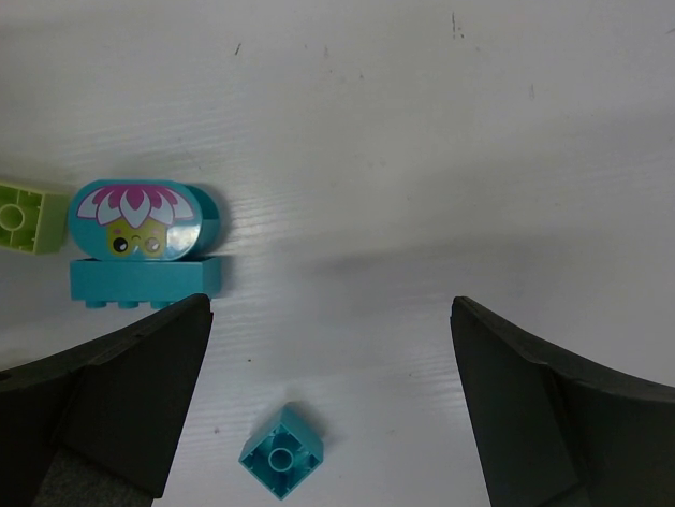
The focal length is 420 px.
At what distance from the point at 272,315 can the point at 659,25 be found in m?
0.264

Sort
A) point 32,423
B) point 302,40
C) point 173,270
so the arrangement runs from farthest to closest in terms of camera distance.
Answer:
point 302,40, point 173,270, point 32,423

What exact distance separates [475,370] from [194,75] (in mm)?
200

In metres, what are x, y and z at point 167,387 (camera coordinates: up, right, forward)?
(-0.037, -0.047, 0.117)

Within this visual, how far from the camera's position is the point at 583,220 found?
0.232 meters

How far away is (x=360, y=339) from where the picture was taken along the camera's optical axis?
0.235 metres

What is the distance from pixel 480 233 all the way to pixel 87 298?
203mm

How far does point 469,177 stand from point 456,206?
17 mm

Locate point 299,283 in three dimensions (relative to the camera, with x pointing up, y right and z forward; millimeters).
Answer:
(-16, -21, 232)

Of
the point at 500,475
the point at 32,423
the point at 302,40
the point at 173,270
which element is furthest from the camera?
the point at 302,40

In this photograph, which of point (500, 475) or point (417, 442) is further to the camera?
point (417, 442)

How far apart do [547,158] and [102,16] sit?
250mm

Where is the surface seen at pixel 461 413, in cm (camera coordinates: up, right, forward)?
(-9.2, 7.1, 24.0)

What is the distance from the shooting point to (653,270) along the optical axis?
9.23 inches

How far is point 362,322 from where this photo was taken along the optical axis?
235 mm

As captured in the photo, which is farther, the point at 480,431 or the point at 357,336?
the point at 357,336

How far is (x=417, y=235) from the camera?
0.758ft

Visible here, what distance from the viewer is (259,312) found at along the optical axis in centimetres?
23.3

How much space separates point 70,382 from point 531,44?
0.253m

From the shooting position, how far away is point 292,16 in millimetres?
221

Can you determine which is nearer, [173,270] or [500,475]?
[500,475]

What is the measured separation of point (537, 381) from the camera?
8.1 centimetres

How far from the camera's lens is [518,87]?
225mm
